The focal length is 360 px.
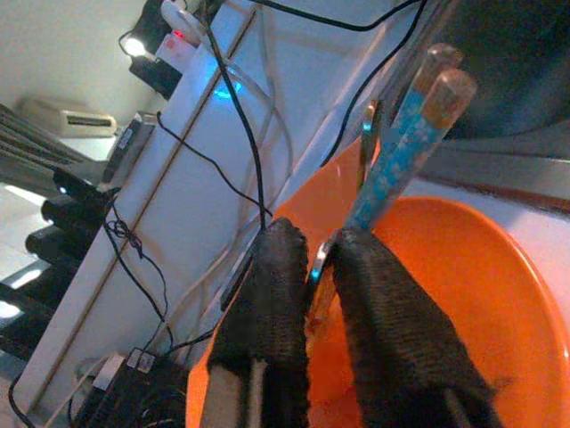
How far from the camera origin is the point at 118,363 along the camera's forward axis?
19.95 inches

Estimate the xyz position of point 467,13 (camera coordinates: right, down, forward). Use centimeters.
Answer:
(21.3, -23.7, 42.5)

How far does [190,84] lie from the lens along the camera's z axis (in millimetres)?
464

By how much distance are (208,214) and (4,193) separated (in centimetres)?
88.7

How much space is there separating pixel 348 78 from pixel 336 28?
6.5 centimetres

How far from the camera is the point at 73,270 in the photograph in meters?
0.576

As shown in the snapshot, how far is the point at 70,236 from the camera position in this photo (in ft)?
1.861

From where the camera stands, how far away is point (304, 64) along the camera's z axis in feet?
1.598

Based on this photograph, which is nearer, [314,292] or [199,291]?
[314,292]

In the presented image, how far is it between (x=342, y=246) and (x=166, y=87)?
50.2cm

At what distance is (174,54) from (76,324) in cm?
42.6

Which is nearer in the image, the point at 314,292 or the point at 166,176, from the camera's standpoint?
the point at 314,292

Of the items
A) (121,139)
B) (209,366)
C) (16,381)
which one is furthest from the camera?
(16,381)

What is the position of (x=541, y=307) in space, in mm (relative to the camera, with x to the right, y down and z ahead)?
(67, 25, 94)

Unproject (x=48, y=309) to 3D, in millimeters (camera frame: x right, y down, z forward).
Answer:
(-380, 153, 569)

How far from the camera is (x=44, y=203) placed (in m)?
0.543

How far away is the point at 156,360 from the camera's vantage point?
1.748 ft

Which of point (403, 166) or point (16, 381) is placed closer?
point (403, 166)

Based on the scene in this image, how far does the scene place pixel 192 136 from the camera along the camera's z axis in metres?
0.484

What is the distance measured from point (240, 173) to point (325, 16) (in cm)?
23.7

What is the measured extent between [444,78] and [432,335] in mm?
47

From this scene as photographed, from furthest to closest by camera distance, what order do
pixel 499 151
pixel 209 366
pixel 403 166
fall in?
pixel 499 151 → pixel 403 166 → pixel 209 366

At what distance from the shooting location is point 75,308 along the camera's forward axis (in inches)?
21.21
